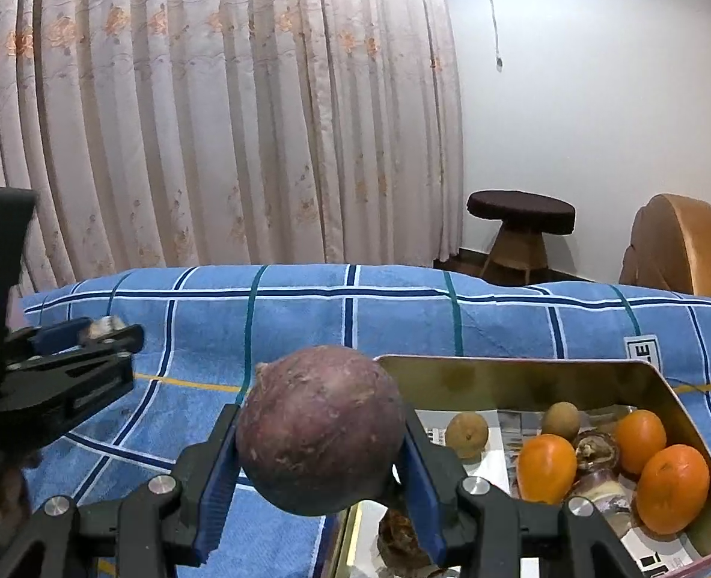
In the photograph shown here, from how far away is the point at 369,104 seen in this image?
151.1cm

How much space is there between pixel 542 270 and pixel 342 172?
1.23 m

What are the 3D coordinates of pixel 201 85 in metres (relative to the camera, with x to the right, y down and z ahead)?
(-0.453, -0.642, 0.947)

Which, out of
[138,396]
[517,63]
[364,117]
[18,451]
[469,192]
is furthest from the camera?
[469,192]

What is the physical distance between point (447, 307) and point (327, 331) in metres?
0.09

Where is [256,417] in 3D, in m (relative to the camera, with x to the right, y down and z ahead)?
(-0.024, 0.031, 0.084)

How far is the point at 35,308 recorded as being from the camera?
13.31 inches

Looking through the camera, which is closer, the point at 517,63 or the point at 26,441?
the point at 26,441

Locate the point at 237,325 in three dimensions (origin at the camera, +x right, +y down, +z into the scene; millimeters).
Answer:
(-92, 28, 275)

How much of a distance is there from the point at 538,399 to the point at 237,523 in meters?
0.20

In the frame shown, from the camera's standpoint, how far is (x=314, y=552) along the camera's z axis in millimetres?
143

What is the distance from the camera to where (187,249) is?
3.443ft

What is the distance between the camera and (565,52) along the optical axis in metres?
1.62

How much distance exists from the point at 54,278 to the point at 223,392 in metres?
0.80

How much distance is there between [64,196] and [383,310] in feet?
2.98

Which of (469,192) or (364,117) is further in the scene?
(469,192)

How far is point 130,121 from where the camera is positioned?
768mm

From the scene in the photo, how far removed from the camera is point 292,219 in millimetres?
1301

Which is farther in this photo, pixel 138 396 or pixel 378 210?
pixel 378 210

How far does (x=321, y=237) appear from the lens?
1.37 m

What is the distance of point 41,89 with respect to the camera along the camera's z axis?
56.9 cm

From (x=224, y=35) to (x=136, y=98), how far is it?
0.39m

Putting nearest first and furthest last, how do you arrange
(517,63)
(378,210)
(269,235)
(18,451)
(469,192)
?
(18,451) → (269,235) → (378,210) → (517,63) → (469,192)
